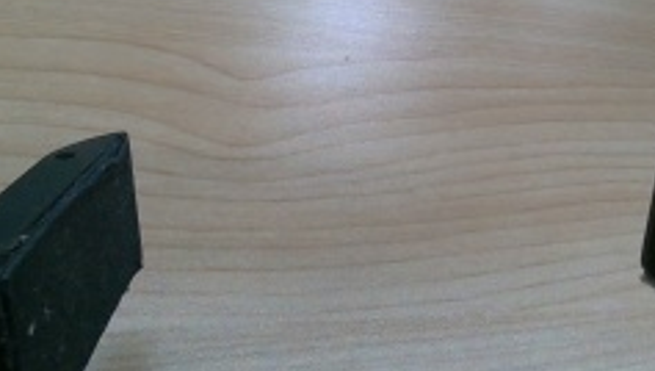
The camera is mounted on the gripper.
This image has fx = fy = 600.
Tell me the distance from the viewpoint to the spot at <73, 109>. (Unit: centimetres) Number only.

14.9

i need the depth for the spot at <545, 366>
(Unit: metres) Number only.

0.131

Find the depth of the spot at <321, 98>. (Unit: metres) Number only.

0.169

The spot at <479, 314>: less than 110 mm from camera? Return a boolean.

False

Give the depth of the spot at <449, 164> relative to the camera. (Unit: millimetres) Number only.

162

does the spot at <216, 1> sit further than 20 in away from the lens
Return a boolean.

False

